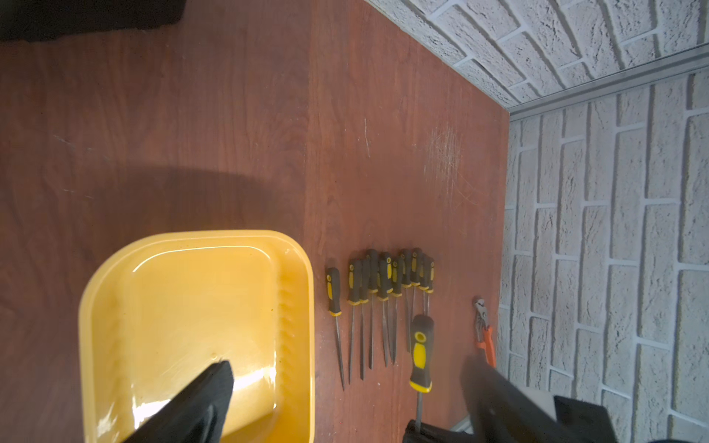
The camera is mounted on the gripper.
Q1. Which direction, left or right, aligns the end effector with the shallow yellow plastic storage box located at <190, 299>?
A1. left

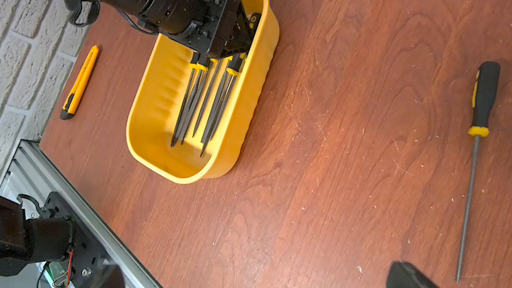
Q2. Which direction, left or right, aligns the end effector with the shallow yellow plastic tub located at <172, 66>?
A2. left

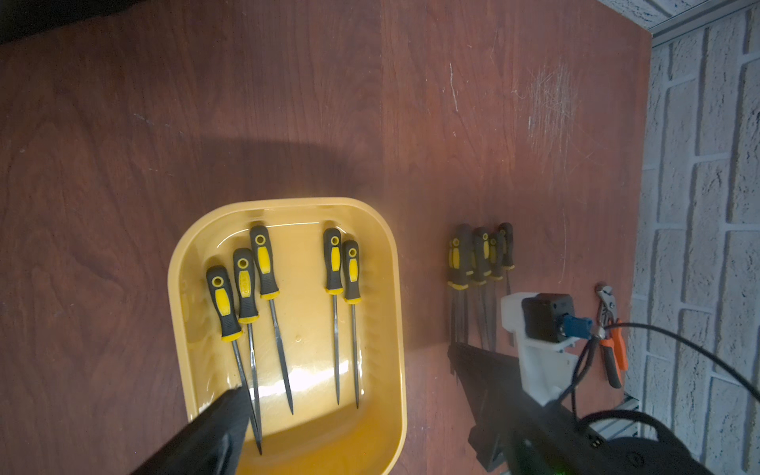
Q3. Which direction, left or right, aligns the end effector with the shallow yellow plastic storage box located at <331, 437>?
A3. left

